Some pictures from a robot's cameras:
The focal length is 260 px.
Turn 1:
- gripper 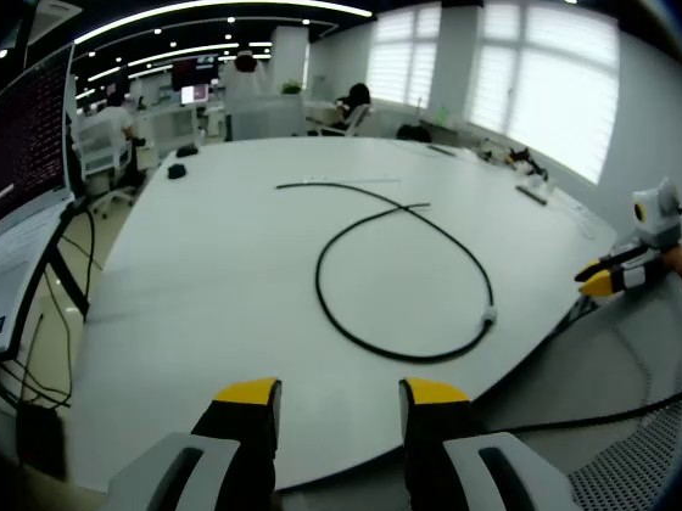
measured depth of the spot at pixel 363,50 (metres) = 3.35
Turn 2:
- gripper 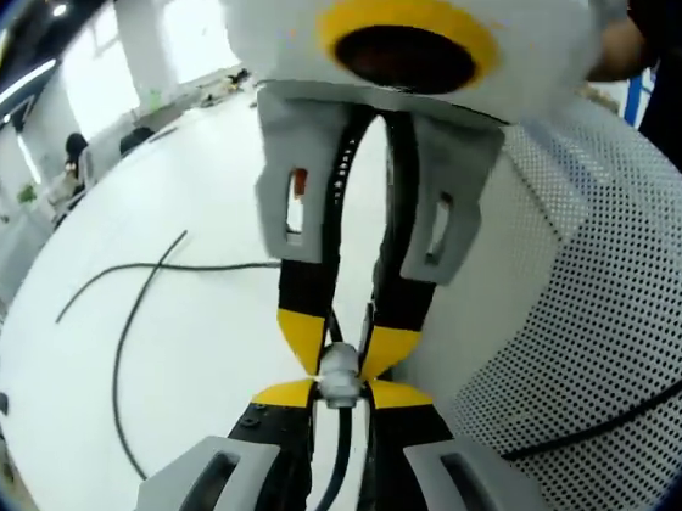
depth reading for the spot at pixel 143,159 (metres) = 0.71
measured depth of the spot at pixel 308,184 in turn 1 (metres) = 0.62
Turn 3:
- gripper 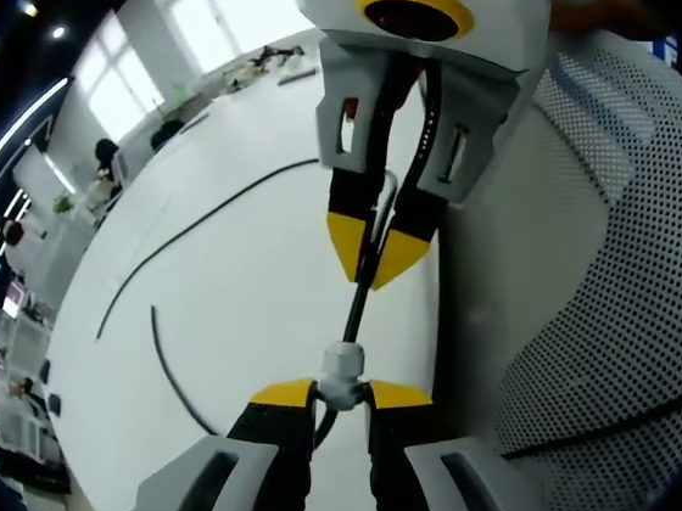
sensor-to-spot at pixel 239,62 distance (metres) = 1.80
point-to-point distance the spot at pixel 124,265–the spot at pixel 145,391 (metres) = 0.33
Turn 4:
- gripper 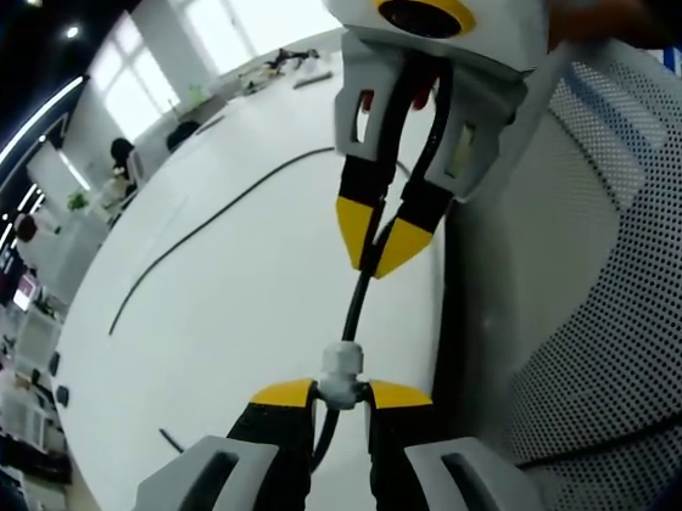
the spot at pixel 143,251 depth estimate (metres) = 0.48
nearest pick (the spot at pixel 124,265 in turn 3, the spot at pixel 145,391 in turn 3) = spot at pixel 145,391 in turn 3
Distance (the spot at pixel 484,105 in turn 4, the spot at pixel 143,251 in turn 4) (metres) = 0.67
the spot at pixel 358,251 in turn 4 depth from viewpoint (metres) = 0.14
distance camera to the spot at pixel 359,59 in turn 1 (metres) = 3.51
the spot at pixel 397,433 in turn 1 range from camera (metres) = 0.19
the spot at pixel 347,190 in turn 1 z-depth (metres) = 0.61
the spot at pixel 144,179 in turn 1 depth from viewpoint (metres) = 2.28
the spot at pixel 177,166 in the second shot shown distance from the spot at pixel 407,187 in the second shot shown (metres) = 0.72
